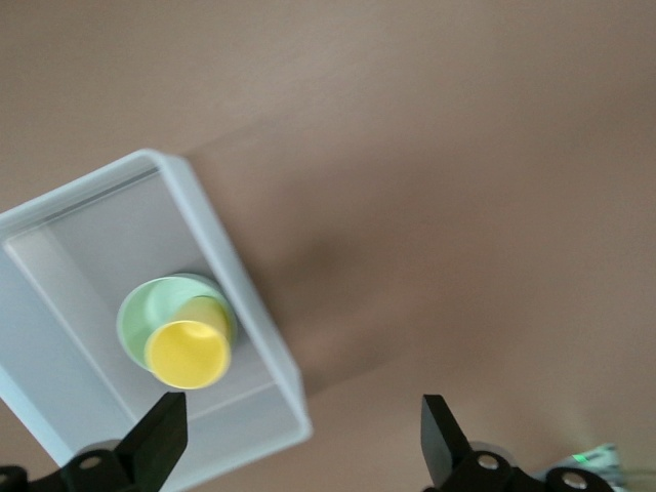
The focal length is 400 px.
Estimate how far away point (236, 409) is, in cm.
49.9
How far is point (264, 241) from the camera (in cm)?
45.1
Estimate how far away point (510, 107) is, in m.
0.429
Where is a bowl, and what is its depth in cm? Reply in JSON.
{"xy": [138, 314], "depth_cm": 44.5}
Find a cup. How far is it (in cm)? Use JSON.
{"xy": [188, 355], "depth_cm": 40.7}
